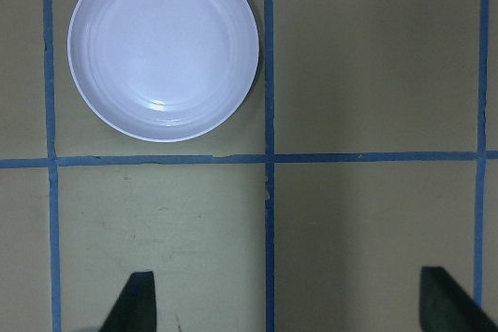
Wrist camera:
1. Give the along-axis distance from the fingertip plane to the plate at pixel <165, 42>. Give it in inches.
13.0
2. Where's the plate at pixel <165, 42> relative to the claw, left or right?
left
